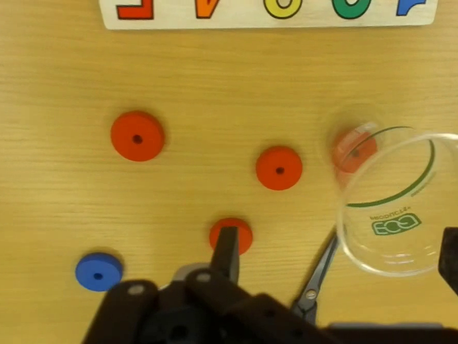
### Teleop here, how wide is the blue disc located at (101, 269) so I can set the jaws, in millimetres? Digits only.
39

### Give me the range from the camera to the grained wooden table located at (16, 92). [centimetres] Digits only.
25.6

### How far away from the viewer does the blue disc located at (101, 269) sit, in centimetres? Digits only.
32.6

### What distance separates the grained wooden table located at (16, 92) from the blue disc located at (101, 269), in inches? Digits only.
6.1

